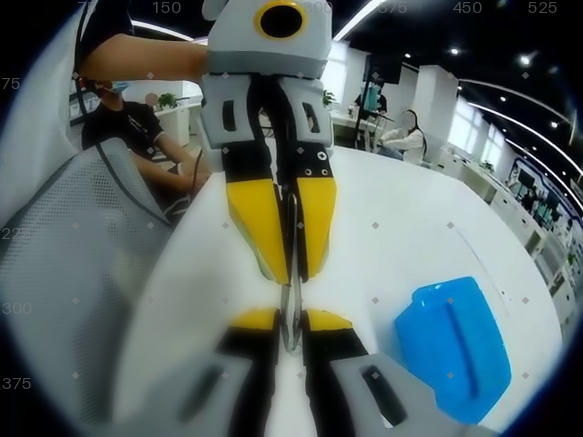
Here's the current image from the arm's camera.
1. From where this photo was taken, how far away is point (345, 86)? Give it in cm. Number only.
328.4
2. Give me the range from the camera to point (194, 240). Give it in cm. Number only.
22.8
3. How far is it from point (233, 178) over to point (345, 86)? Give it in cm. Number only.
449.5
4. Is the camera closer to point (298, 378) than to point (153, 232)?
yes
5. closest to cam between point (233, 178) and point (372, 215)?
point (233, 178)
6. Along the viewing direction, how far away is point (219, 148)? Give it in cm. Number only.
8.3
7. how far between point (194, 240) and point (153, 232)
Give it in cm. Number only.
6.1
